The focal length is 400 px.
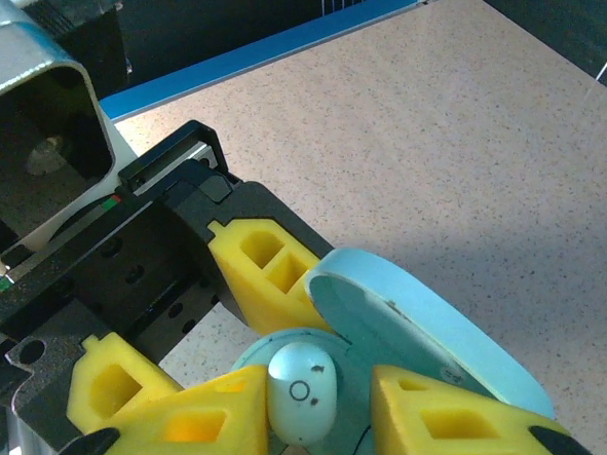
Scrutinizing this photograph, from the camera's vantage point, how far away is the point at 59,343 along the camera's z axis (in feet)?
0.327

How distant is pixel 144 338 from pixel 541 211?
0.419 m

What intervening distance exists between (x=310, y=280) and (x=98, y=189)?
0.254 feet

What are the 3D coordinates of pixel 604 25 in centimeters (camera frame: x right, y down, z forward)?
(36.9, -24.9, 48.4)

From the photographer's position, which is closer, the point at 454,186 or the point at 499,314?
the point at 499,314

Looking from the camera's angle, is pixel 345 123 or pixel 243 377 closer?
pixel 243 377

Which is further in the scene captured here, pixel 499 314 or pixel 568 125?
pixel 568 125

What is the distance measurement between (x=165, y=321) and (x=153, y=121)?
0.453 metres

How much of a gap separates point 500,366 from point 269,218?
0.074 m

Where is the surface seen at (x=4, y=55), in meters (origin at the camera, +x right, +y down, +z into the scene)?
(-0.045, -0.026, 0.062)

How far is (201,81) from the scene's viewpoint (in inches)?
23.19

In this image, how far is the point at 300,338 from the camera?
0.100m

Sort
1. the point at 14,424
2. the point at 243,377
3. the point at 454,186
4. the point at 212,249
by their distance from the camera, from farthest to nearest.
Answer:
the point at 454,186 > the point at 14,424 > the point at 212,249 > the point at 243,377

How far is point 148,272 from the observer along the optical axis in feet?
0.437

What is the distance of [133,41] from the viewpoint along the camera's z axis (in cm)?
54.8

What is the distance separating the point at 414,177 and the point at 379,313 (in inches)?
15.63

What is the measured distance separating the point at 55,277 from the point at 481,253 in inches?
15.00

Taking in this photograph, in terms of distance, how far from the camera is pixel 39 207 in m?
0.088

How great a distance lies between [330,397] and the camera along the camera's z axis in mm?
82

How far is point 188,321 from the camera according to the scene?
161 mm

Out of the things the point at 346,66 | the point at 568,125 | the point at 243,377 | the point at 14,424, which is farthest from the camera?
the point at 346,66

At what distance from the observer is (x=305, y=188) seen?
1.510ft

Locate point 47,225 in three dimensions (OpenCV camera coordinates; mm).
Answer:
(-73, -1, 115)
